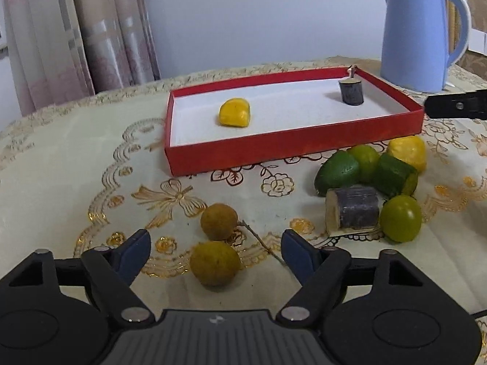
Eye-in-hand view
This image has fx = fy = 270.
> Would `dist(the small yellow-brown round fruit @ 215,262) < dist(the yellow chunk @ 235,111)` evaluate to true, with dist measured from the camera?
yes
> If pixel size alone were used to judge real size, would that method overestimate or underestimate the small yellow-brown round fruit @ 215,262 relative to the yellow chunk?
overestimate
